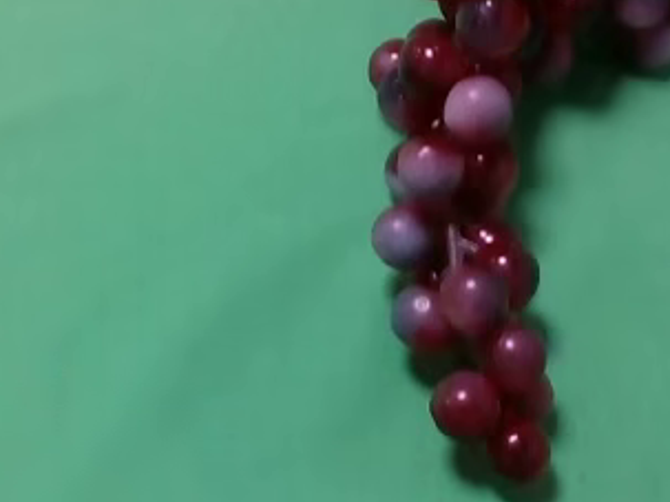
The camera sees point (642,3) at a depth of 16.5 in.
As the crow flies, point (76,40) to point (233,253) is 3.6 in.
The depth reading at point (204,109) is 16.5 in.
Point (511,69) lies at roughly 15.1 in from the camera.
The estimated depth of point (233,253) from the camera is 15.5 in.
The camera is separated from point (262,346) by 14.9 in.
